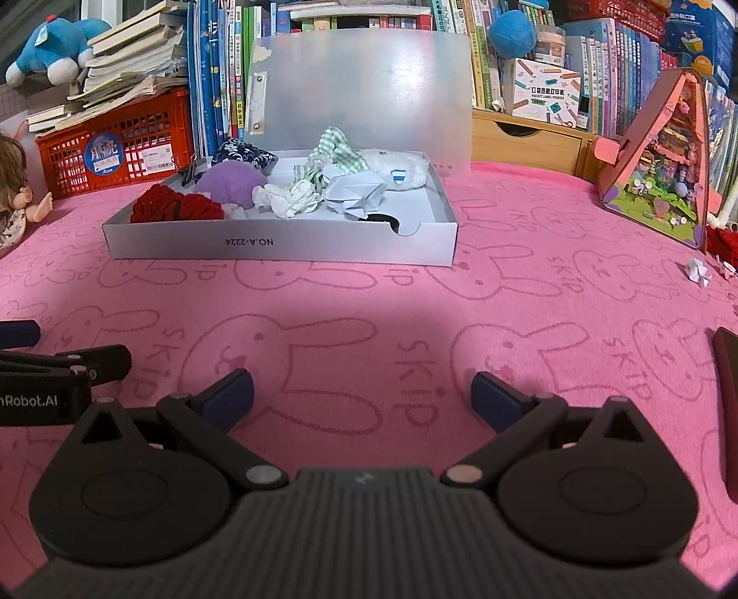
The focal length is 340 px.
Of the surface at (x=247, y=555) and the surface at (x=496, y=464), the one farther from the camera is the surface at (x=496, y=464).
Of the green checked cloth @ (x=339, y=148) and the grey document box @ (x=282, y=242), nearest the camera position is the grey document box.
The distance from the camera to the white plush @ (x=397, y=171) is 34.5 centimeters.
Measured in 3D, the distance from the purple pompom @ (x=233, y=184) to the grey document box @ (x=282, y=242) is 13.3 centimeters.
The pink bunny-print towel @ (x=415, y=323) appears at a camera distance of 19.6 centimeters.
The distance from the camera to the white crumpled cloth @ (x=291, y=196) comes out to 30.0 centimeters.
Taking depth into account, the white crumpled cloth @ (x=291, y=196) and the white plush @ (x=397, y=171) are 11.8 centimeters apart.
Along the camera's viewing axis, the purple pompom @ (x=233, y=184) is 31.6 centimeters out.
